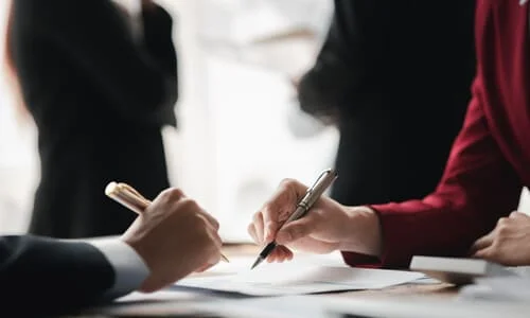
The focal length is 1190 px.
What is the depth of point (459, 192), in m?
1.476
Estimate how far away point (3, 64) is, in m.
1.935
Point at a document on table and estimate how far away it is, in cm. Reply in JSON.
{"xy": [300, 279], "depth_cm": 118.9}
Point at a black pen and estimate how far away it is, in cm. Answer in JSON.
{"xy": [302, 207], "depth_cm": 131.4}
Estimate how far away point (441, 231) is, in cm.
140.3
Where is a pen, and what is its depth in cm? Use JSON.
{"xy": [131, 199], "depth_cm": 117.0}
